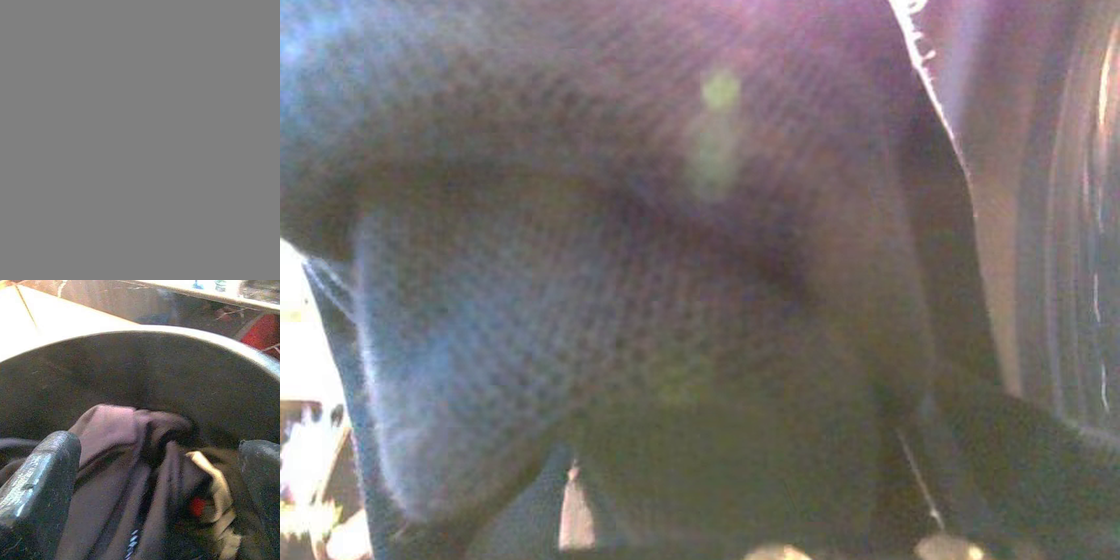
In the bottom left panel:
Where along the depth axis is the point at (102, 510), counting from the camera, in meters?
About 0.16 m.
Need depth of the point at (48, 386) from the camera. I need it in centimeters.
About 24 cm.
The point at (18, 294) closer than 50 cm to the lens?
No.
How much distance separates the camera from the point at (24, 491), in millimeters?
About 62 mm.
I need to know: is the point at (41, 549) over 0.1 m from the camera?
No.
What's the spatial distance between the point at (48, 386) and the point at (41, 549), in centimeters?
About 20 cm.
